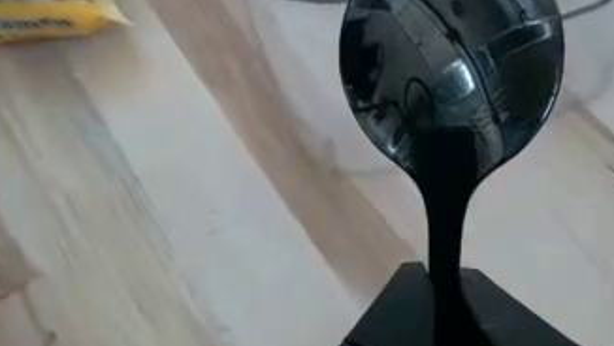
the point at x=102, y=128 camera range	10.7 in
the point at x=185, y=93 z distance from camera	10.9 in
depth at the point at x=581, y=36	7.8 in
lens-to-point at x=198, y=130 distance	10.5 in
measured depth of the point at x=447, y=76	3.8 in
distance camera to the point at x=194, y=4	12.0 in
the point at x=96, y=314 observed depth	9.1 in
